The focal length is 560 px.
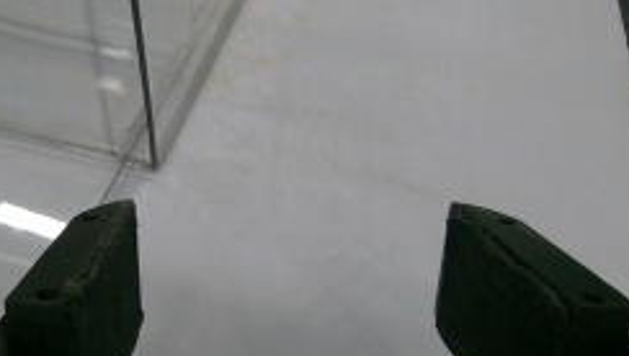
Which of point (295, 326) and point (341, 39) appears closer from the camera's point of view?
point (295, 326)

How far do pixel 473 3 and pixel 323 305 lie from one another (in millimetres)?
160

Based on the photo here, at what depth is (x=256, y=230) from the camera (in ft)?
0.517

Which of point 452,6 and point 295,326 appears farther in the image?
point 452,6

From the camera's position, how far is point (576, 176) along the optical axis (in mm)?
189

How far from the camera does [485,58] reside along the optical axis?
0.738ft

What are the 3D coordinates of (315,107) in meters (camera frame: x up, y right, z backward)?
(0.024, 0.000, -0.195)

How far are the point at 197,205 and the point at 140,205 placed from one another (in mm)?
16

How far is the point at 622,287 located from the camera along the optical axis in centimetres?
16.3

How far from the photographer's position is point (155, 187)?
162 mm

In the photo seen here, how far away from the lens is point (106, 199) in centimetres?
15.7

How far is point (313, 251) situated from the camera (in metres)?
0.156

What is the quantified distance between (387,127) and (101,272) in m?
0.133

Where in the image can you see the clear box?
(21, 58)

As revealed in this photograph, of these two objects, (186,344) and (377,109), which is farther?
(377,109)

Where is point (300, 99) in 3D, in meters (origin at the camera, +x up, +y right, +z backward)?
(0.027, -0.006, -0.196)

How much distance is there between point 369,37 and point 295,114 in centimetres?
5.5

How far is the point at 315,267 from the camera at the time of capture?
0.501 ft
